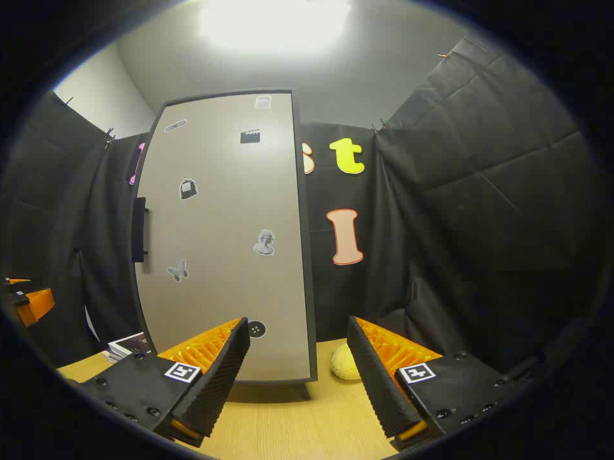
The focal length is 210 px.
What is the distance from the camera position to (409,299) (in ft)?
2.39

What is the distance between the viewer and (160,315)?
31.2 cm

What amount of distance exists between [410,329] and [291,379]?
56.1 centimetres

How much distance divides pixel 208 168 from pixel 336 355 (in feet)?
2.24

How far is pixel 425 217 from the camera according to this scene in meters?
0.66

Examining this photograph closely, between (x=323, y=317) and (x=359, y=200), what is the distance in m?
0.76

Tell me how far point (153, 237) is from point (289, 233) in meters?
0.28

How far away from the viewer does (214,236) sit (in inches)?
14.04

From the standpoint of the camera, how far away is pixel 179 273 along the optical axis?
0.34 m

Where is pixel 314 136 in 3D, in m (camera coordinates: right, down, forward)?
(0.057, -0.695, 1.215)

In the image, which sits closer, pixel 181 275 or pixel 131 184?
pixel 181 275

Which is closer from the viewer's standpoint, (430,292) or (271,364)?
(271,364)

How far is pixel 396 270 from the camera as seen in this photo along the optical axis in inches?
32.84

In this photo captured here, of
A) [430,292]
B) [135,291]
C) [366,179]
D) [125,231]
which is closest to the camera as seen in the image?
[135,291]

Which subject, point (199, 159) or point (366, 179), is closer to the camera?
point (199, 159)

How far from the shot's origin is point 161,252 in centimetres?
33.3

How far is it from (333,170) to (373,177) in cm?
25.6

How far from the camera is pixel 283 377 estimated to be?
1.126ft

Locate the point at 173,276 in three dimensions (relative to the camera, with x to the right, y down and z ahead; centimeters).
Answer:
(-26.3, 10.4, 33.1)

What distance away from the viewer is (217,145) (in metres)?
0.38

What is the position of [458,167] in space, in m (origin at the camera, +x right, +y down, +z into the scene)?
(0.441, -0.209, 0.448)

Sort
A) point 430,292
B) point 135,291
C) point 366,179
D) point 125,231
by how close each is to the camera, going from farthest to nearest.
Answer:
1. point 366,179
2. point 125,231
3. point 430,292
4. point 135,291

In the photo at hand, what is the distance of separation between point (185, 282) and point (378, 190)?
3.013 feet
